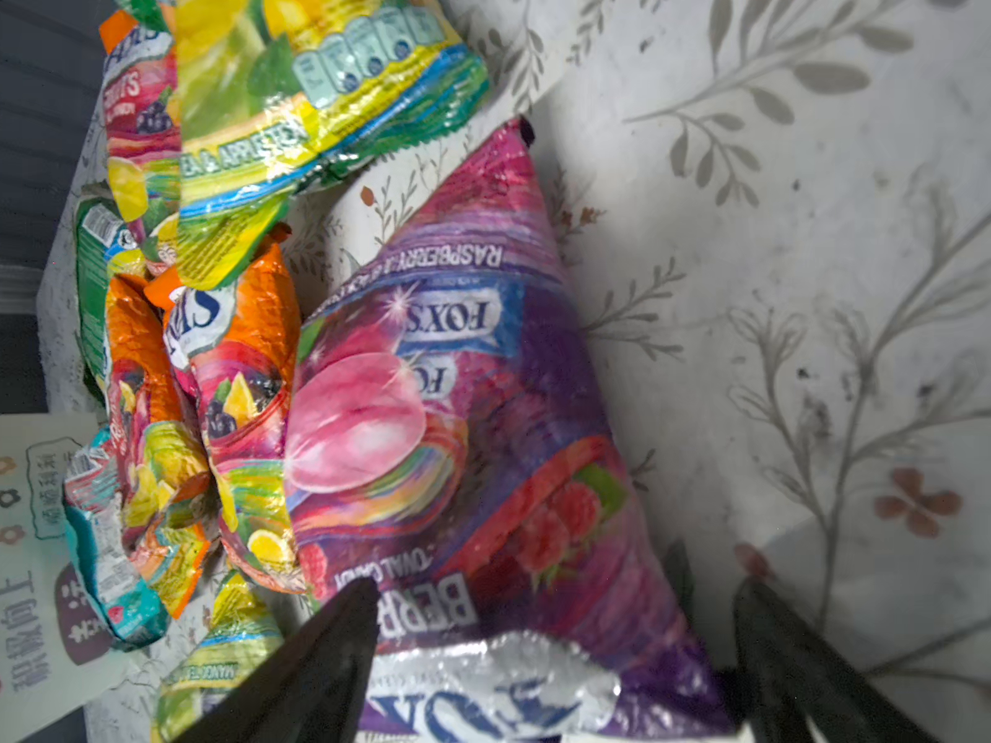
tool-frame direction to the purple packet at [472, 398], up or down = up
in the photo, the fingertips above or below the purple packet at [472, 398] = below
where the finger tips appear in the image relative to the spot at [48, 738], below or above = above
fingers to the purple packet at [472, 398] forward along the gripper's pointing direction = 2 cm
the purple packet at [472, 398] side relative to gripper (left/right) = left
